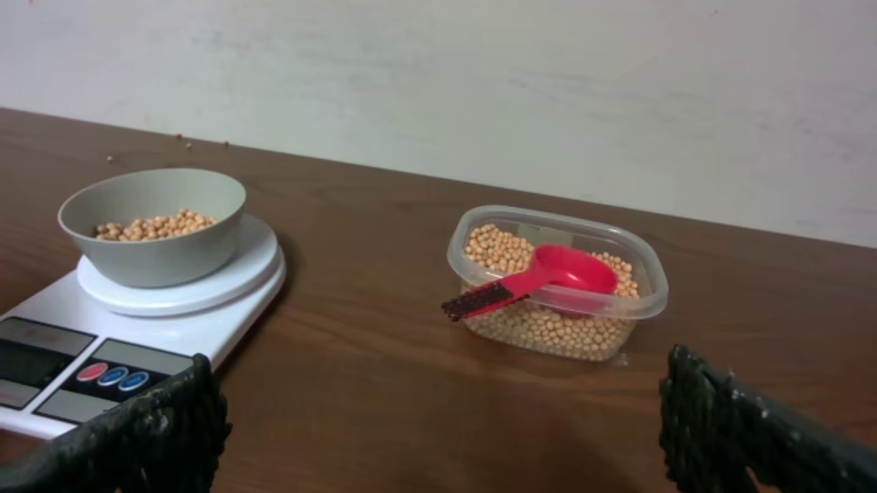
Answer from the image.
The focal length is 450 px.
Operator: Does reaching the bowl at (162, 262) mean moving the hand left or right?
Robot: left
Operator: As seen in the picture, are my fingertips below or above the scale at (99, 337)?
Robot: below
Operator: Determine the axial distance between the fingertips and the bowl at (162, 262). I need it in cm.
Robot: 18.7 cm
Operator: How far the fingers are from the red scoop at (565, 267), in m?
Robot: 0.265 m
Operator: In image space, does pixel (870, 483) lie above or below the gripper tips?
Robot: below
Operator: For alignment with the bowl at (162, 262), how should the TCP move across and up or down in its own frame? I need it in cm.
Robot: left 18.1 cm; down 6.1 cm
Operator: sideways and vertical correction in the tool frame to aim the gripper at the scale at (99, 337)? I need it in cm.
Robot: left 22.5 cm; down 10.8 cm
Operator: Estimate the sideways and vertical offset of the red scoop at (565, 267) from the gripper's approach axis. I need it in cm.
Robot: right 9.9 cm; down 8.6 cm
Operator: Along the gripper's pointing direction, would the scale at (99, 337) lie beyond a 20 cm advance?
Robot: no
